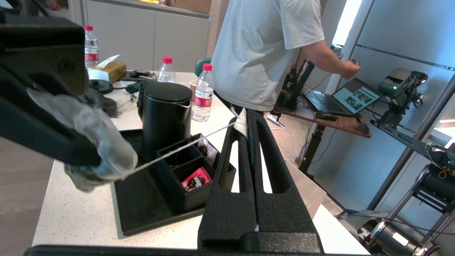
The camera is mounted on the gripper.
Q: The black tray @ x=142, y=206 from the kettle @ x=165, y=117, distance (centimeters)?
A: 20.6cm
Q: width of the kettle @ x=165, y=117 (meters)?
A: 0.120m
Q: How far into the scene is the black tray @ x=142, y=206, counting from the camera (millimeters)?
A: 483mm
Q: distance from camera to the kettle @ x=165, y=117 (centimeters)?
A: 55.1cm
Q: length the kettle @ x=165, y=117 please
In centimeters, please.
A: 17.1cm
